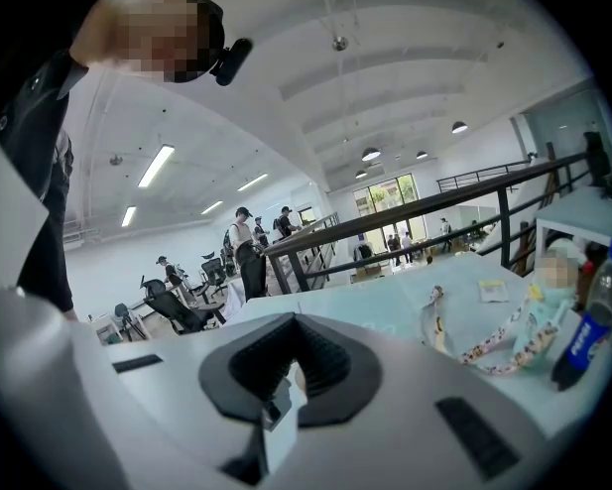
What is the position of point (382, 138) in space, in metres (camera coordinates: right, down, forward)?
(3.202, -4.402, 5.076)

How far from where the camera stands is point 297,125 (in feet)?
11.184

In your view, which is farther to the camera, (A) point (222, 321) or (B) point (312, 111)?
(B) point (312, 111)

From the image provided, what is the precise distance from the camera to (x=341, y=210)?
6982 mm

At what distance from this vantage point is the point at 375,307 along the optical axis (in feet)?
1.594

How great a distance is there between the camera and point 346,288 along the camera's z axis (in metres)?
0.704

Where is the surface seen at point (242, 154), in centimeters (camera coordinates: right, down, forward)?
(-192.0, -277.0, 393.4)

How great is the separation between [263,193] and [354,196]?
13.687 feet

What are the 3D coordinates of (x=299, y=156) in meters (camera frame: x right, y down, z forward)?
(-0.117, -1.592, 2.450)

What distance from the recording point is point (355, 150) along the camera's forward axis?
5.672 m

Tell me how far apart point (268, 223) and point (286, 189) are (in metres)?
1.521

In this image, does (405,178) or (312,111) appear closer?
(312,111)

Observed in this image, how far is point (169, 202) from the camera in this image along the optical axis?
431.6 centimetres

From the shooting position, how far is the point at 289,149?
2043mm

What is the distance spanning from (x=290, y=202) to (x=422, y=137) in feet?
22.565

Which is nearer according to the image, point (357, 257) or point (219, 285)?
point (219, 285)

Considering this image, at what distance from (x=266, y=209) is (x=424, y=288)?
19.647 feet

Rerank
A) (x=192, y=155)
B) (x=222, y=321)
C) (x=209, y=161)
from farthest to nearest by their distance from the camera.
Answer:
(x=209, y=161) → (x=192, y=155) → (x=222, y=321)

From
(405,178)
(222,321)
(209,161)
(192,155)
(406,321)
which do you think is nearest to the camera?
(406,321)

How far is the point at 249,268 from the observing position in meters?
1.083

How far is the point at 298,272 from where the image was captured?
93.3 cm

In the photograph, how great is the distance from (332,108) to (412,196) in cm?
560.1

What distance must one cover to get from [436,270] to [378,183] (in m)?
7.353
